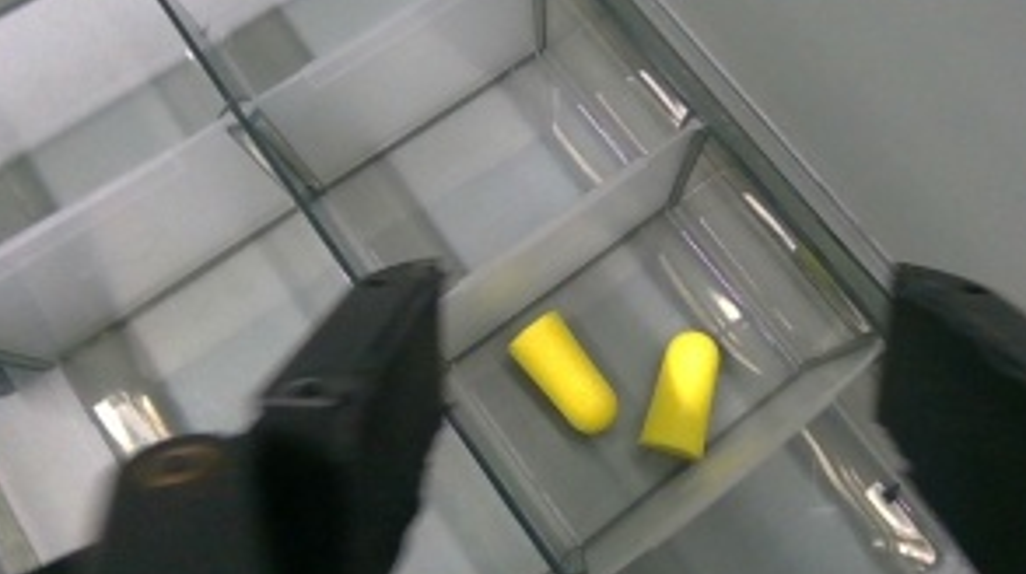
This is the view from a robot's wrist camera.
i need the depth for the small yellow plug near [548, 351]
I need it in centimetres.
14.6
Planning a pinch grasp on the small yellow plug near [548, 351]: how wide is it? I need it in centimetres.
1.1
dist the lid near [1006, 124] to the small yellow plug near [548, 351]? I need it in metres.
0.122
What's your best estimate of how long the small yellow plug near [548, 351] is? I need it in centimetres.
2.4
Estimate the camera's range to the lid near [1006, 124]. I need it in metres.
0.179
